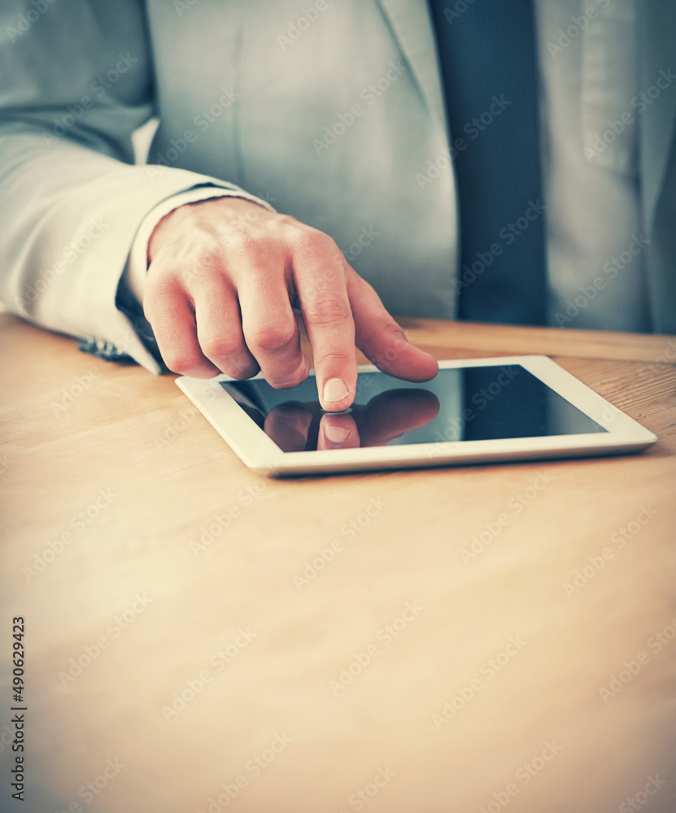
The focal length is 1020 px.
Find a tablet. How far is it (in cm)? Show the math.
Pixel: (420, 420)
Endpoints: (211, 423), (651, 433)
Span in the image = √((651 - 211)² + (433 - 423)²) = 440 px
Real span ≈ 25.5 cm
Depth = focal length · real span / span in the image = 1020 · 25.5 / 440 = 59.1 cm
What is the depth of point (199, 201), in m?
0.740
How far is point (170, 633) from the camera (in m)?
0.440
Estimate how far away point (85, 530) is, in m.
0.503
